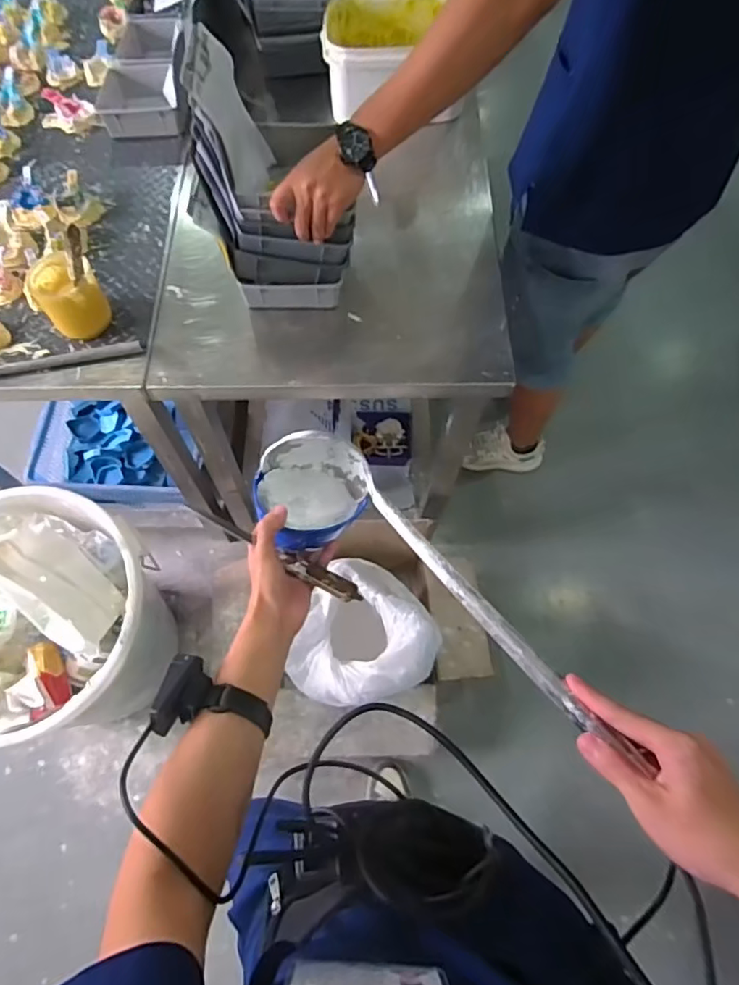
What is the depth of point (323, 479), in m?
0.576
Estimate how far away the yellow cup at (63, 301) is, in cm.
95.6
